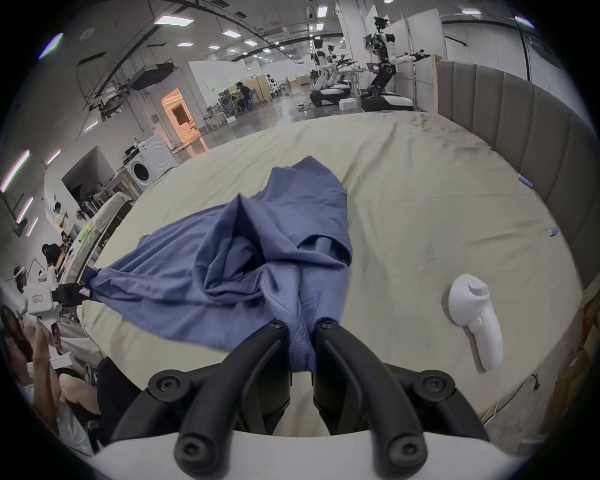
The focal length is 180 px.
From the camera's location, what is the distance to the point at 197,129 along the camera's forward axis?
5.513m

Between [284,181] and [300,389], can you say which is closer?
[300,389]

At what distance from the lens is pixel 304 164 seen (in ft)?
1.255

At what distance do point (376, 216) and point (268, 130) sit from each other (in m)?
0.843

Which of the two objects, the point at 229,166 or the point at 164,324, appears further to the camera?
the point at 229,166

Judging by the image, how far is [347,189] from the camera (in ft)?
1.158

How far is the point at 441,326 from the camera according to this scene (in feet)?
0.522

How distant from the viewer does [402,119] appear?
2.016 ft

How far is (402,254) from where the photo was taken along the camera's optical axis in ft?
0.769

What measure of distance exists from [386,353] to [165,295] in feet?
1.150

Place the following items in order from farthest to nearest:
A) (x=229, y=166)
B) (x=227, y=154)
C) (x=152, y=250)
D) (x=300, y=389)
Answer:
(x=227, y=154)
(x=229, y=166)
(x=152, y=250)
(x=300, y=389)

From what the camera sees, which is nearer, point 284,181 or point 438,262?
point 438,262

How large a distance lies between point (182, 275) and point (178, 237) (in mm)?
121

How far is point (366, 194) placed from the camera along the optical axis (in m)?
0.329

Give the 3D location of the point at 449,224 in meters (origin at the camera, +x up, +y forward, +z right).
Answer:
(0.028, 0.241, 0.263)

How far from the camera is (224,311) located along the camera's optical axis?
8.74 inches

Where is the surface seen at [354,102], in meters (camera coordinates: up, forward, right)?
(2.440, 2.430, 0.971)

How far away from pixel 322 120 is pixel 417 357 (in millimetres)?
984

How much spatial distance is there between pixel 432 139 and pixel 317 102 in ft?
11.873

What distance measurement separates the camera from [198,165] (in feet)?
2.564

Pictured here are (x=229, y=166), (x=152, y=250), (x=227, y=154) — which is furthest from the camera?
(x=227, y=154)

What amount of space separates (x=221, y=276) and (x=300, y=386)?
0.588ft

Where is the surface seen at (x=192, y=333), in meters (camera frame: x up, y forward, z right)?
(-0.142, 0.214, -0.164)
